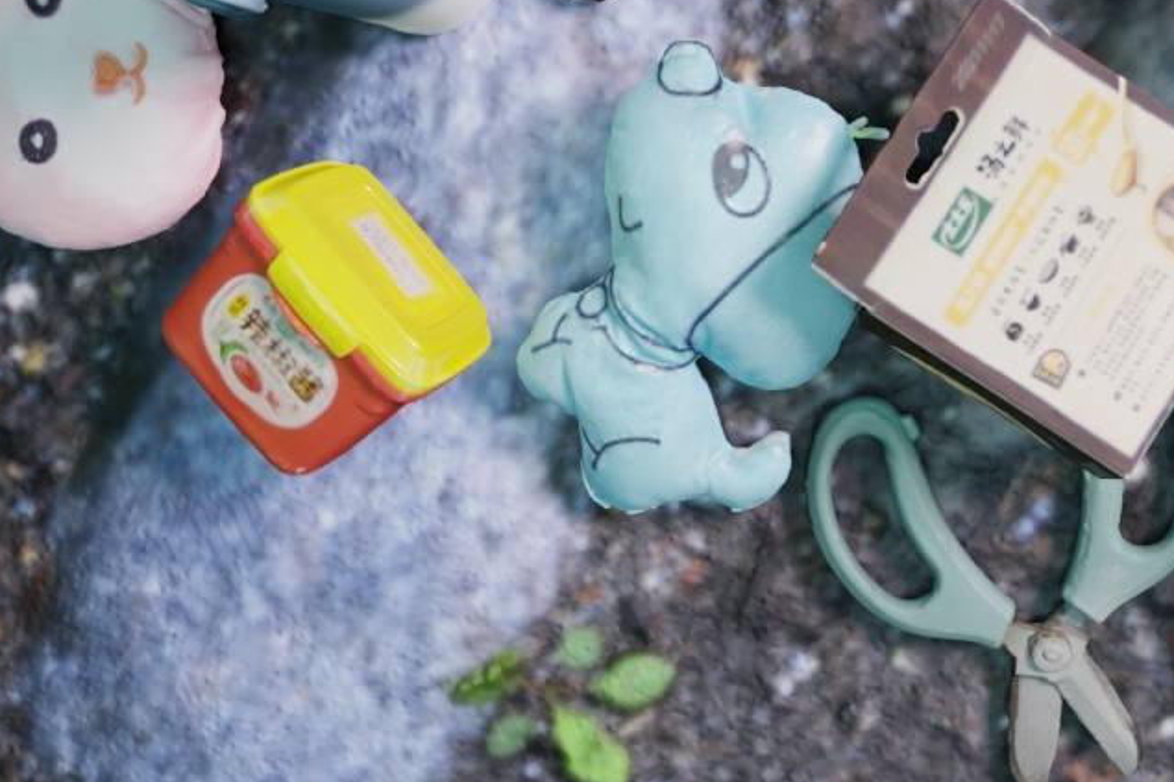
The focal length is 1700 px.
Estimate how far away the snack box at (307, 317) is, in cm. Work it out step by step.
Edge pixels: (249, 191), (425, 396)
Actual size: about 9.6 cm
Size in pixels = sqrt((425 - 249)^2 + (396 - 191)^2) = 270 px
Distance from the camera = focal length * actual size / size in pixels = 1700 * 9.6 / 270 = 60.4 cm
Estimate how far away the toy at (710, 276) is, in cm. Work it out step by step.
Edge pixels: (782, 87), (608, 510)
Actual size: about 16.0 cm
Size in pixels = sqrt((782 - 608)^2 + (510 - 87)^2) = 457 px
Distance from the camera = focal length * actual size / size in pixels = 1700 * 16.0 / 457 = 59.5 cm
